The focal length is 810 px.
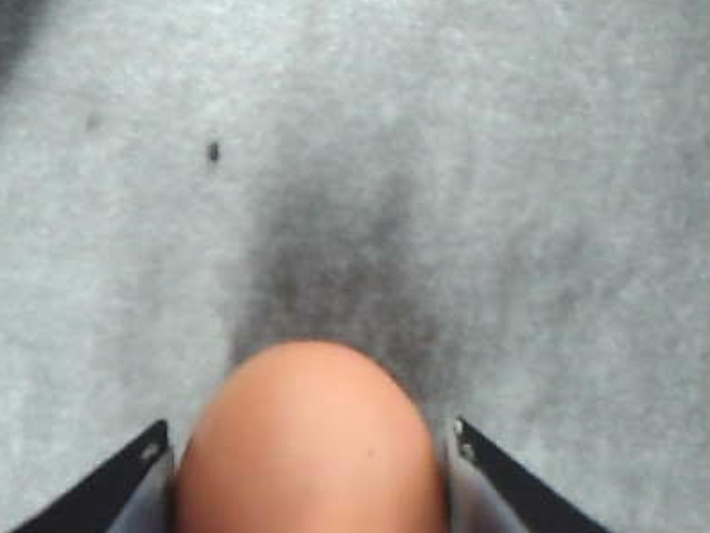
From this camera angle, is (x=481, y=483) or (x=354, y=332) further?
(x=354, y=332)

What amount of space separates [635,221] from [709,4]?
0.129 feet

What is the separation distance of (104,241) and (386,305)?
0.054 meters

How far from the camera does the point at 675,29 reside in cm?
14.5

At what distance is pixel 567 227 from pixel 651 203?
1.5 cm

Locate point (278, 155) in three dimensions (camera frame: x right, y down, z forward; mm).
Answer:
(-14, -21, 149)

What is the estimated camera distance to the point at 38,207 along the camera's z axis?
0.152m

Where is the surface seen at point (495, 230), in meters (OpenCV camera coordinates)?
(0.025, -0.006, 0.147)

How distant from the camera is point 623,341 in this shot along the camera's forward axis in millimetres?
145

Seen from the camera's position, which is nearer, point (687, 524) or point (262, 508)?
point (262, 508)

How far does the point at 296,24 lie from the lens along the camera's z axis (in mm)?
150

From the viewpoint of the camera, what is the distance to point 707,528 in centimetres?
14.3

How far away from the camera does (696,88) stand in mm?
145

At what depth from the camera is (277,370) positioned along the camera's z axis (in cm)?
12.0

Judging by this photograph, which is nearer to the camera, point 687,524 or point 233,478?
point 233,478

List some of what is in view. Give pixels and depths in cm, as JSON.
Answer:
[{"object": "egg", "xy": [312, 524], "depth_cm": 10.3}]

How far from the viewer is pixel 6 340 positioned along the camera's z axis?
15.2cm
